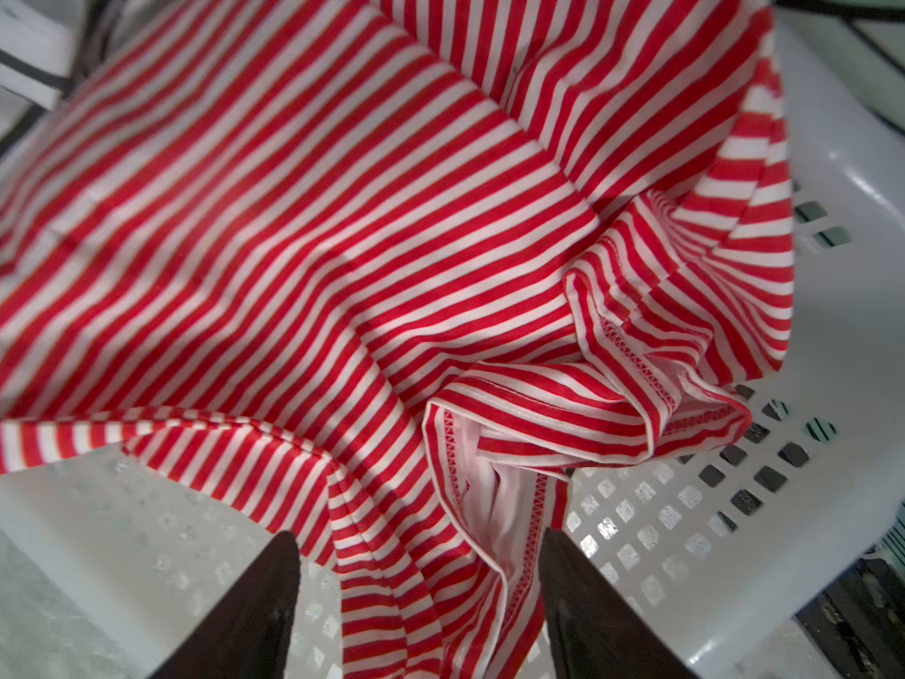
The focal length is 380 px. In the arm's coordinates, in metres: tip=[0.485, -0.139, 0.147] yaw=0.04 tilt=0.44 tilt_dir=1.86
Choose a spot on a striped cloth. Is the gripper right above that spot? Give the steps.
Striped cloth: at (388, 265)
Where the gripper would land: (427, 455)
Offset right in the picture ≈ -0.015 m
Offset up in the picture ≈ 0.074 m
Picture right, in the arm's axes = (cos(yaw), sin(yaw)) = (cos(0.04), sin(0.04)) = (0.999, 0.040)
Picture up, in the arm's axes = (-sin(yaw), cos(yaw)) = (-0.040, 0.999)
Move = offset right × picture right + offset up × picture up = -0.015 × (0.999, 0.040) + 0.074 × (-0.040, 0.999) = (-0.018, 0.073) m
New position = tip + move = (0.485, -0.139) + (-0.018, 0.073) = (0.467, -0.066) m
Length of the move = √((-0.018)² + 0.073²) = 0.075 m
Lined up (within 0.02 m)? 0.075 ≥ 0.02, so no
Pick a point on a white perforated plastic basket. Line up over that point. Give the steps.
White perforated plastic basket: at (143, 550)
Where the gripper would land: (427, 455)
Offset right in the picture ≈ -0.110 m
Offset up in the picture ≈ -0.032 m
Picture right, in the arm's axes = (cos(yaw), sin(yaw)) = (cos(0.04), sin(0.04)) = (0.999, 0.040)
Picture up, in the arm's axes = (-sin(yaw), cos(yaw)) = (-0.040, 0.999)
Move = offset right × picture right + offset up × picture up = -0.110 × (0.999, 0.040) + (-0.032) × (-0.040, 0.999) = (-0.109, -0.036) m
New position = tip + move = (0.485, -0.139) + (-0.109, -0.036) = (0.376, -0.175) m
Length of the move = √((-0.109)² + (-0.036)²) = 0.115 m
Lined up already (within 0.02 m)? 0.115 ≥ 0.02, so no
